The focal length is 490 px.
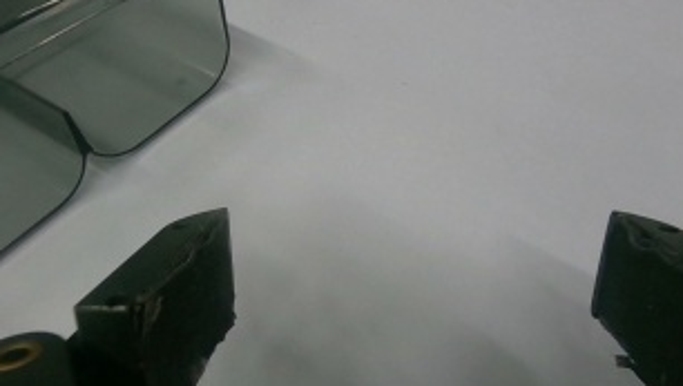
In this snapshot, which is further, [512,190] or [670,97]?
[670,97]

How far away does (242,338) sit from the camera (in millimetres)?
118

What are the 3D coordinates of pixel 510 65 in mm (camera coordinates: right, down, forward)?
(66, -49, 188)

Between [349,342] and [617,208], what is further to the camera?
[617,208]

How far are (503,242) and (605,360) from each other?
0.040m

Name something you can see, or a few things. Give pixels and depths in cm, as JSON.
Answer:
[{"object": "box", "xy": [27, 92], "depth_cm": 12.0}]

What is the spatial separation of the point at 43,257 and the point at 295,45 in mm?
115

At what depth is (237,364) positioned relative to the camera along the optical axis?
0.114m

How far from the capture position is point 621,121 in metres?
0.168

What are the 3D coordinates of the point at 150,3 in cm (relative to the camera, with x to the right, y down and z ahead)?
(-5.1, -5.1, 13.6)

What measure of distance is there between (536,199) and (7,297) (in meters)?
0.147

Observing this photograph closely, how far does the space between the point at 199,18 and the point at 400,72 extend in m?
0.073

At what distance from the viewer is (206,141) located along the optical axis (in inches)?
6.31

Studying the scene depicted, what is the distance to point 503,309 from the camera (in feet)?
0.403

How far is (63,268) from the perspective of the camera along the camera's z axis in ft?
0.426

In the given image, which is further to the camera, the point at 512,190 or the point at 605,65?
the point at 605,65

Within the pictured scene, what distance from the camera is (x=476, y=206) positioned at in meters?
0.144

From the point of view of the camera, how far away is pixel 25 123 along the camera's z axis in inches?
4.84
